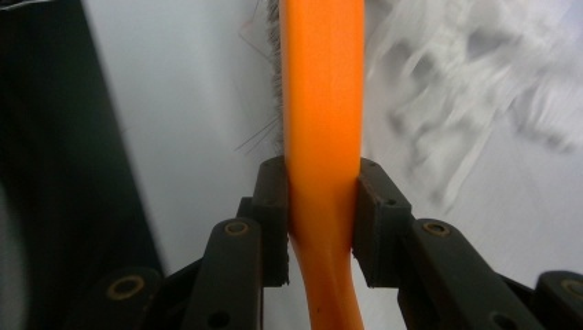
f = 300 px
Operator: quick check: pixel (156, 191) or pixel (285, 173) closer to cam? Tell me briefly.
Robot: For pixel (156, 191) versus pixel (285, 173), closer to the camera is pixel (285, 173).
Operator: Distance from pixel (285, 173) to pixel (543, 223) in cm? Tell me briefly.
Robot: The 3D distance between pixel (543, 223) and pixel (285, 173) comes to 15.5 centimetres.
Operator: camera to pixel (542, 62) distance pls
In cm, please. Tell me briefly.
Robot: Looking through the camera, pixel (542, 62) is about 17.0 centimetres away.
Operator: What's the extra depth of pixel (531, 50) beyond pixel (337, 231) in cm? Tell me briefly.
Robot: The difference in camera distance, pixel (531, 50) minus pixel (337, 231), is 8.1 centimetres.
Operator: Tell me the distance from the viewpoint to pixel (57, 173). In cm, please. Tell me briefly.
Robot: The camera sees pixel (57, 173) at a depth of 16.6 centimetres.
Operator: How far would I have to move to get from pixel (531, 50) to pixel (156, 191) in a straight line in cm? Tell me briefly.
Robot: The estimated distance from pixel (156, 191) to pixel (531, 50) is 22.8 centimetres.
